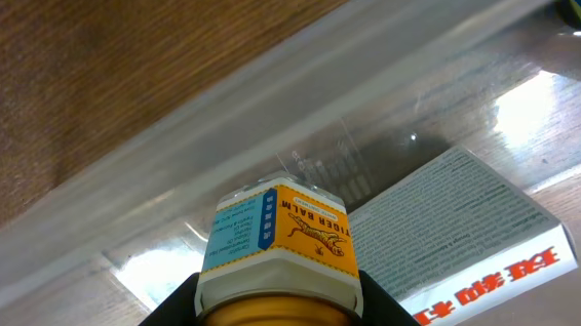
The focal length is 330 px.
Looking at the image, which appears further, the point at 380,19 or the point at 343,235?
the point at 380,19

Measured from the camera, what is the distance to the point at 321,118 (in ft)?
0.434

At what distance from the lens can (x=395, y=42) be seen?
0.402 feet

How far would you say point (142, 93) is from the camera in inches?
4.89

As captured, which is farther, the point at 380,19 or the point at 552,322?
the point at 552,322

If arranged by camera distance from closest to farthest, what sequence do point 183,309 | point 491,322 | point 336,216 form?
1. point 183,309
2. point 336,216
3. point 491,322

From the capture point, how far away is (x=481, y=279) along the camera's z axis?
0.100 m

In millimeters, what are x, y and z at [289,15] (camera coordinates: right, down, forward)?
(0, -51, 117)

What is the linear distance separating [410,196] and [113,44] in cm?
12.3

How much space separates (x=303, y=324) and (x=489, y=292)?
70 mm

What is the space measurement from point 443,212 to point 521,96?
6.3 centimetres

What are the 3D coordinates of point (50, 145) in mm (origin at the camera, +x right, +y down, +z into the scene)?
(-96, -7, 130)

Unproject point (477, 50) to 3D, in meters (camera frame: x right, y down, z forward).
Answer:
(0.070, -0.042, 0.127)

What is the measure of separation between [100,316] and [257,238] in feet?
0.472

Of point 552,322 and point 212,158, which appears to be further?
point 552,322

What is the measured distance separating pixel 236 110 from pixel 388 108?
60 mm

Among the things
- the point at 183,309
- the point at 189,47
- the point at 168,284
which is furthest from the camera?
the point at 168,284

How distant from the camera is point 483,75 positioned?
131 millimetres

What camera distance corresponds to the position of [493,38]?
0.125 m

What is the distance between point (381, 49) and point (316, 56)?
0.078 ft

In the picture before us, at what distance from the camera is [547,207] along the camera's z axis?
162 mm

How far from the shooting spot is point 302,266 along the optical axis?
0.243 feet

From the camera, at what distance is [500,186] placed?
0.111 meters
